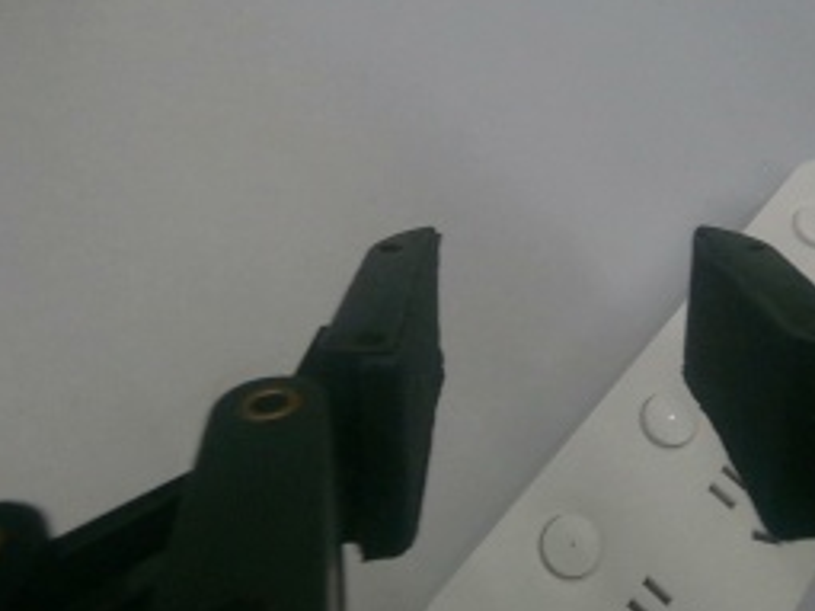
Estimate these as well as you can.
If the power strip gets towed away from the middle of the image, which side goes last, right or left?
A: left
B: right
A: left
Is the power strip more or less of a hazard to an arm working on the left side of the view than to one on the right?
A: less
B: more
A: less
